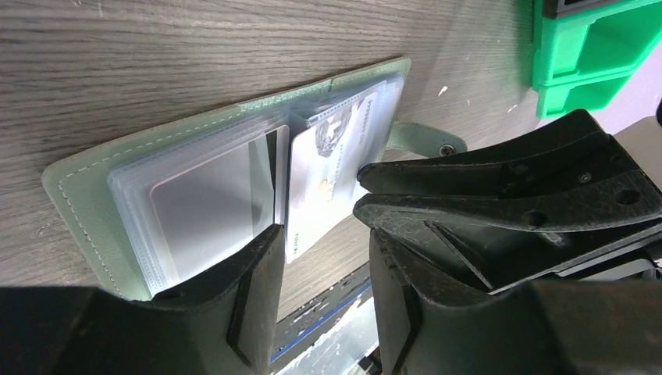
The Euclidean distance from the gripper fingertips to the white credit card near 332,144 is 1.5 inches.
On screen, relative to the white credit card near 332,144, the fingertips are lower.
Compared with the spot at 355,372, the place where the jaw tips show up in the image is higher.
